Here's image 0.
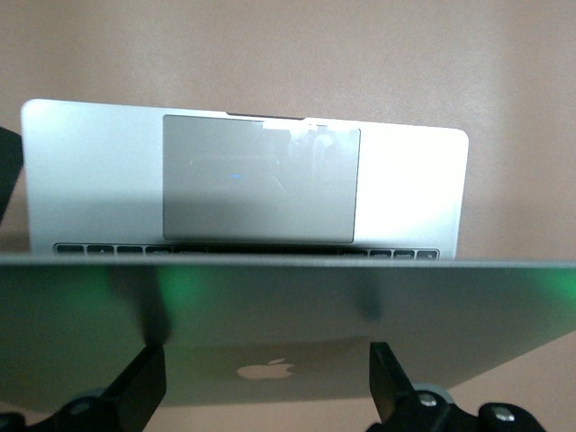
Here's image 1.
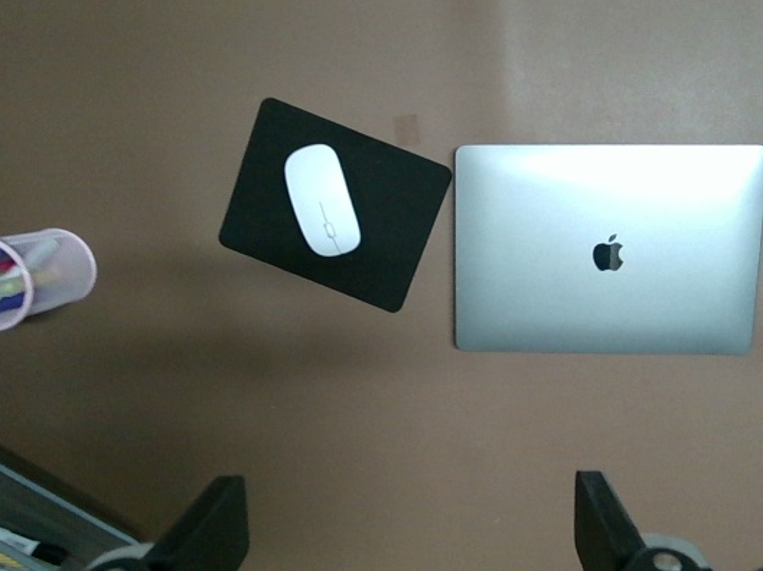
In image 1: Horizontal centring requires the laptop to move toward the left.
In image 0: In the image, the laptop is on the left.
